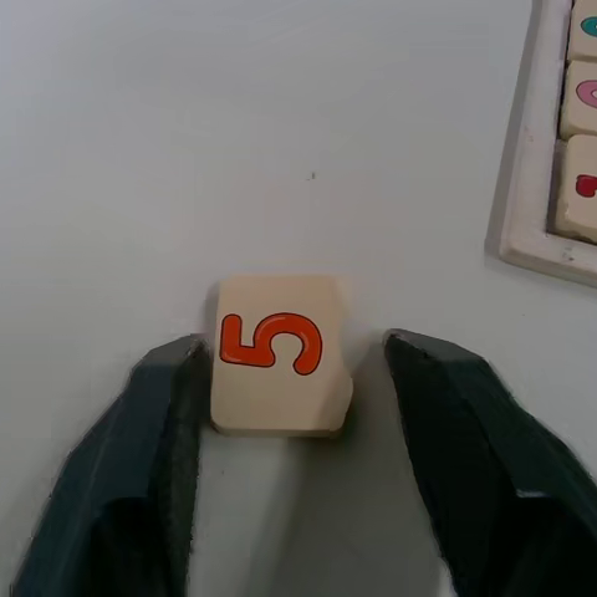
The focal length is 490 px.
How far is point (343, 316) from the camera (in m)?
0.10
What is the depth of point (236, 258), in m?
0.11
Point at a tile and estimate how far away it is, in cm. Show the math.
Location: (281, 382)
Opposite edges: (214, 355), (341, 355)
Span in the image = 341 - 214 = 127 px
Physical span: about 2.6 cm
Depth = focal length * physical span / span in the image = 490 * 2.6 / 127 = 10.0 cm
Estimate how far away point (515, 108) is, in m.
0.14
